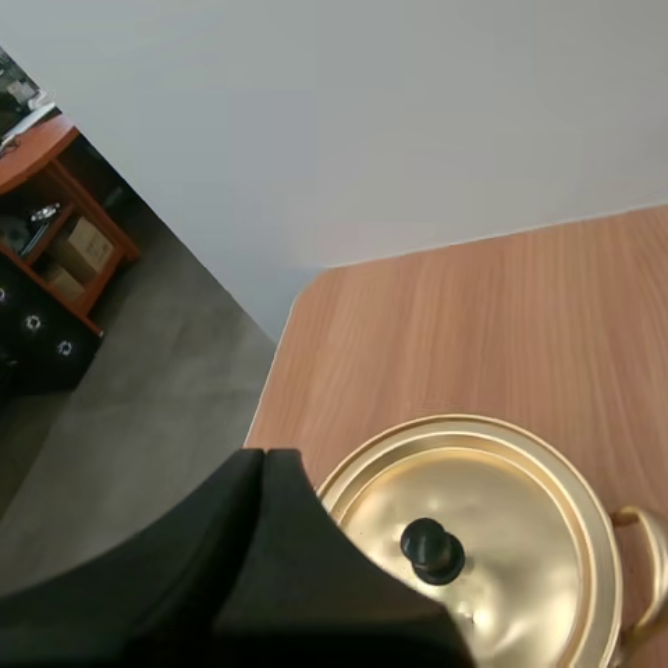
### More than 7 cm wide: is that true of the knob?
no

